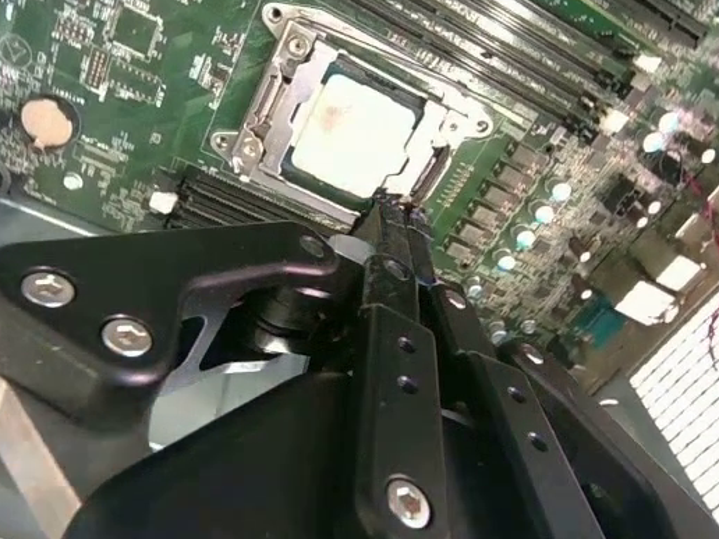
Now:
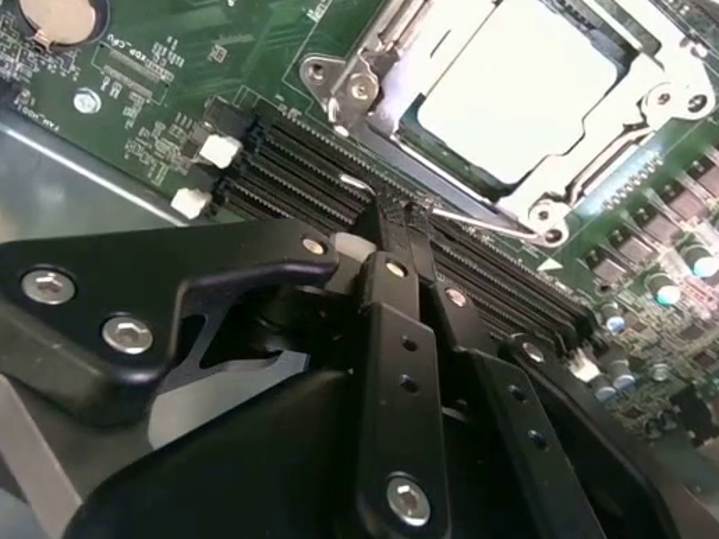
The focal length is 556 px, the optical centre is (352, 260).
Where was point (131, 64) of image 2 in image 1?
[99, 153]
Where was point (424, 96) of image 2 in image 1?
[293, 147]
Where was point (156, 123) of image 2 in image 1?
[121, 189]
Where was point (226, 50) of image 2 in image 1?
[160, 135]
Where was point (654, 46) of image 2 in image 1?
[439, 95]
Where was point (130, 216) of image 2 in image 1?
hidden
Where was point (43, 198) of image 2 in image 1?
hidden
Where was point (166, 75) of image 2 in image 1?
[123, 157]
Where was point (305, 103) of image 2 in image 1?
[219, 163]
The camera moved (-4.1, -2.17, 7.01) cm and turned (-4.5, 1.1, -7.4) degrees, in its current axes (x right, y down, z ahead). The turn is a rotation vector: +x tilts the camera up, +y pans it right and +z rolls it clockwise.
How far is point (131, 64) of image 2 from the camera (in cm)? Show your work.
Match in image 1: (99, 153)
Lens distortion: small
With the camera's turn undone = (99, 153) rotated by (4.5, -1.1, 7.4) degrees = (100, 72)
Shift in x = 100 - 131 = -31 px
Pixels from centre = 100 - 352 = -252 px
Depth = (focal length * move right - pixels from centre * move ahead) / shift = (556 * (-4.1) - (-252) * 7.01) / (-31) = (-2279.6 - (-1766.52)) / (-31) = -513.08 / (-31) = 16.6 cm
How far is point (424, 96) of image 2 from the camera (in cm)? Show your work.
Match in image 1: (293, 147)
Lens distortion: small
With the camera's turn undone = (293, 147) rotated by (4.5, -1.1, 7.4) degrees = (299, 93)
Shift in x = 299 - 424 = -125 px
Pixels from centre = 299 - 352 = -53 px
Depth = (focal length * move right - pixels from centre * move ahead) / shift = (556 * (-4.1) - (-53) * 7.01) / (-125) = (-2279.6 - (-371.53)) / (-125) = -1908.07 / (-125) = 15.3 cm
